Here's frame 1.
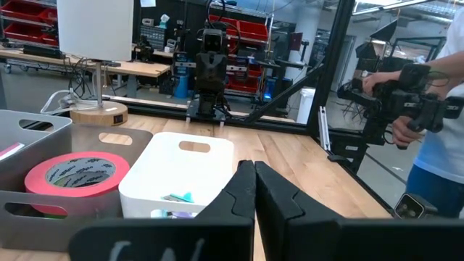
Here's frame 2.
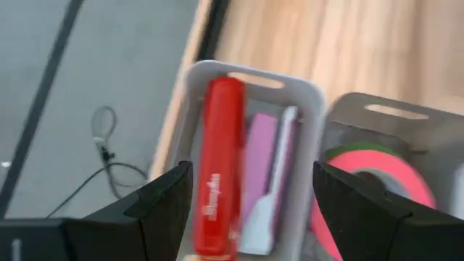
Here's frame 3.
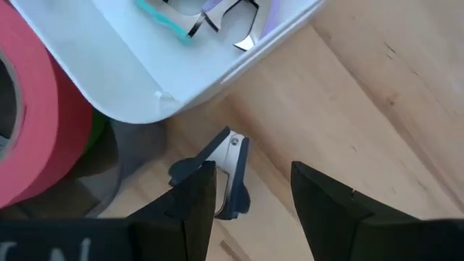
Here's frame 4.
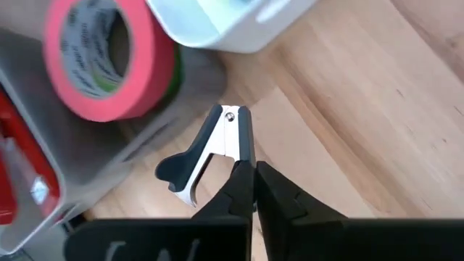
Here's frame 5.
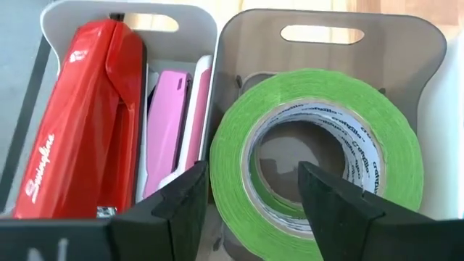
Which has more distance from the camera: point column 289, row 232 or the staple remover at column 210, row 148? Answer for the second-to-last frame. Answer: The staple remover at column 210, row 148
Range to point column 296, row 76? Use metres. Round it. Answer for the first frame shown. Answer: 4.5 m
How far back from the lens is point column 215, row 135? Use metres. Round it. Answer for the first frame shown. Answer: 0.7 m
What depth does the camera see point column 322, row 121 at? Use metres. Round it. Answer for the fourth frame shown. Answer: 0.2 m
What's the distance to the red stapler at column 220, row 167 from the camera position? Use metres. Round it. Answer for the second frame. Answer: 0.2 m
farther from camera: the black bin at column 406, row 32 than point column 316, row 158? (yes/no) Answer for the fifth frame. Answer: No
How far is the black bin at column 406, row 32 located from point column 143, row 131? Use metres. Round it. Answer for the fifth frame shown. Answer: 0.2 m
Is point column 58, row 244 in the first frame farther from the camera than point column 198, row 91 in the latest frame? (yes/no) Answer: Yes
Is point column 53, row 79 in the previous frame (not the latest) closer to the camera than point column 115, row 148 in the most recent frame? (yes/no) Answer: No
